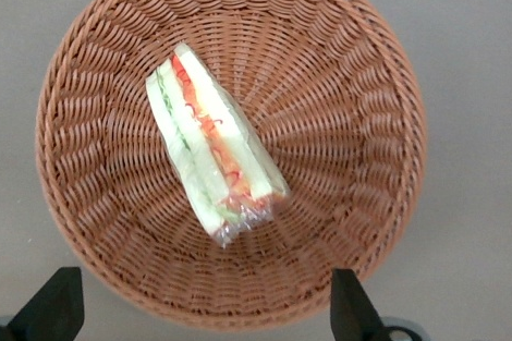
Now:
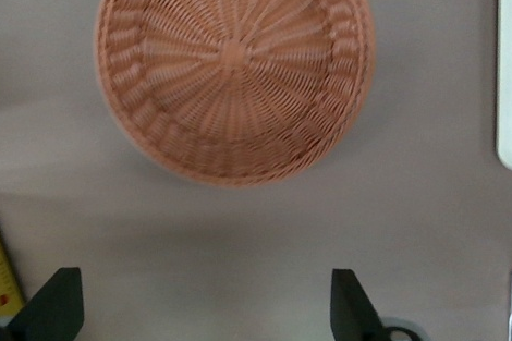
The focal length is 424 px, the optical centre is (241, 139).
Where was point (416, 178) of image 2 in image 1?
[463, 331]
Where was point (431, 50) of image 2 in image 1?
[491, 161]
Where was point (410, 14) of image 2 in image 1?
[465, 112]
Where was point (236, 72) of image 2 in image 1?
hidden
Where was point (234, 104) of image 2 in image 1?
hidden
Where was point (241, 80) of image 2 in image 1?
hidden
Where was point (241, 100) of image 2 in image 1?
hidden
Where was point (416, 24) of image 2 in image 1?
[473, 126]
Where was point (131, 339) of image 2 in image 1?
out of view
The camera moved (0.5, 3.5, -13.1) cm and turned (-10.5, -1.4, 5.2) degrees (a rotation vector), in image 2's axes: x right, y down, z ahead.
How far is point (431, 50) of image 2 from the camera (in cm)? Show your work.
In image 1: (491, 161)
Lens distortion: small
Corrected for the turn = (491, 161) rotated by (10.5, 1.4, -5.2) degrees = (506, 59)
Shift in x = 506 - 431 = 75 px
Pixels from centre = 506 - 241 = 265 px
Depth = (focal length * move right - pixels from centre * move ahead) / shift = (424 * 0.5 - 265 * (-13.1)) / 75 = (212 - (-3471.5)) / 75 = 3683.5 / 75 = 49.1 cm
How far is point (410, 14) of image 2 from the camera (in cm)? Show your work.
In image 1: (465, 112)
Lens distortion: small
Corrected for the turn = (465, 112) rotated by (10.5, 1.4, -5.2) degrees = (479, 9)
Shift in x = 479 - 410 = 69 px
Pixels from centre = 479 - 241 = 238 px
Depth = (focal length * move right - pixels from centre * move ahead) / shift = (424 * 0.5 - 238 * (-13.1)) / 69 = (212 - (-3117.8)) / 69 = 3329.8 / 69 = 48.3 cm
